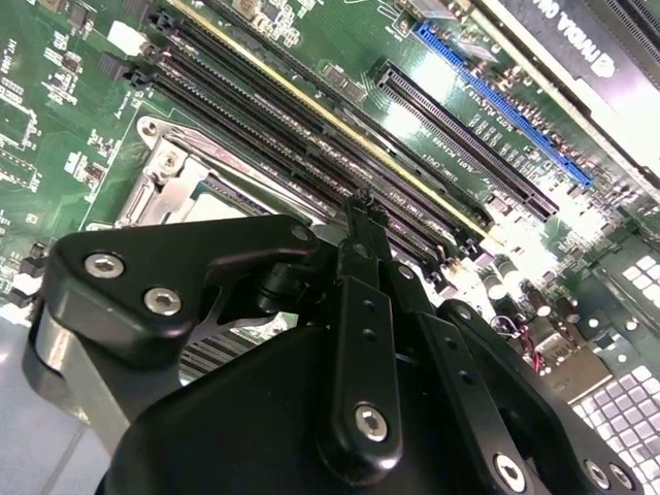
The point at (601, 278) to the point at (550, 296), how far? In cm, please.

about 2.3 cm

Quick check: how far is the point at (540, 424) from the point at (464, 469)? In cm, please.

about 3.3 cm

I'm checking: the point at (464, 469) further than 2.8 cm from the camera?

yes

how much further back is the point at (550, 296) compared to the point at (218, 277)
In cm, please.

about 10.4 cm

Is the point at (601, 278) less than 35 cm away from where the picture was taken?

yes

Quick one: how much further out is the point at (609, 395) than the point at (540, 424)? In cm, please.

about 8.3 cm

